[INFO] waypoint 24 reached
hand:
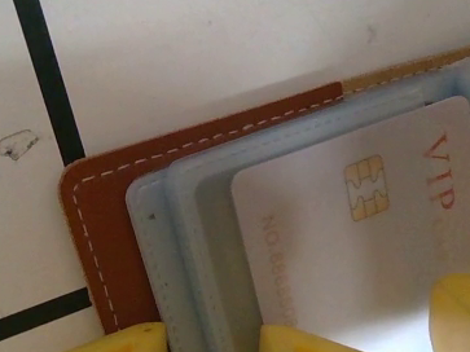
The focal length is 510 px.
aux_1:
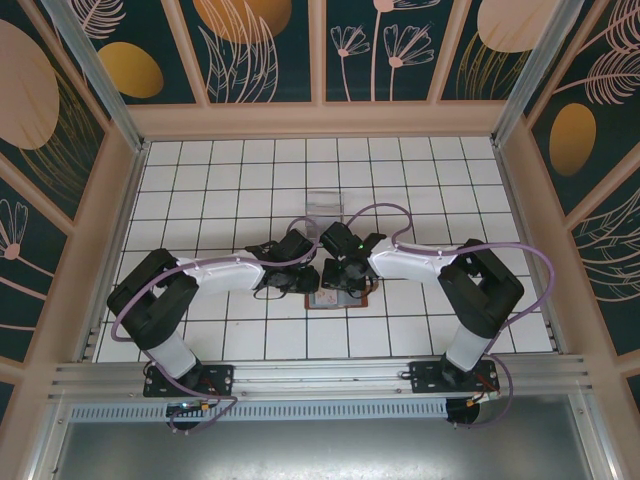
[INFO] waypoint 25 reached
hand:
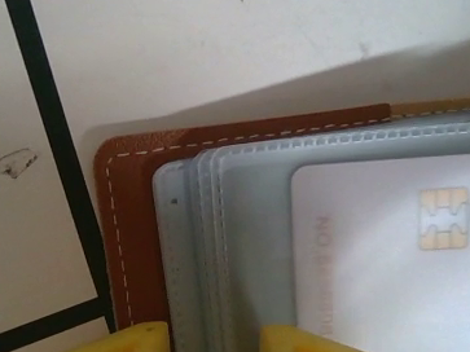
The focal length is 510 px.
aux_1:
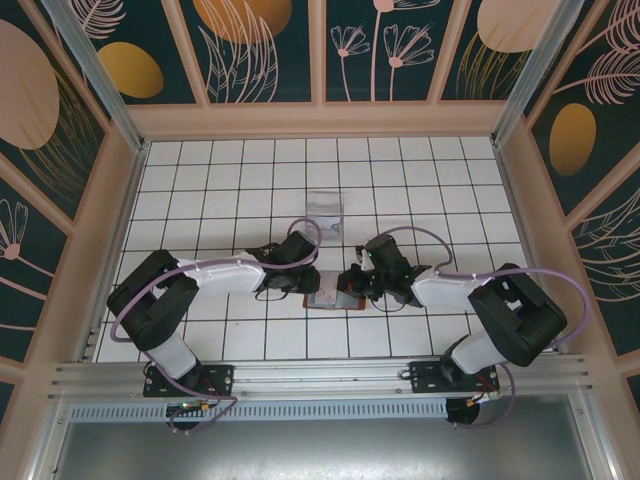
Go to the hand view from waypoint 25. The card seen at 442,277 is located 0.043 m from the end effector's fingertips.
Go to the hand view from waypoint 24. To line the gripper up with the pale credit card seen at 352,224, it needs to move 0.026 m right.
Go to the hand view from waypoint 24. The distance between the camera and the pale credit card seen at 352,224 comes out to 0.098 m.
